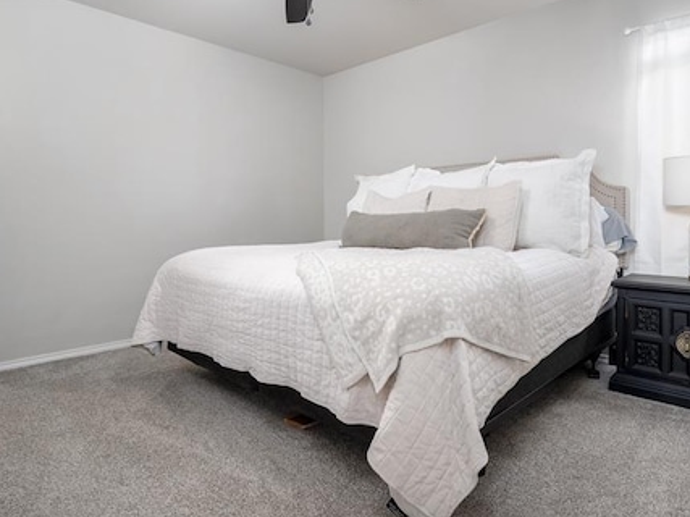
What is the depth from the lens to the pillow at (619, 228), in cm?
277.5
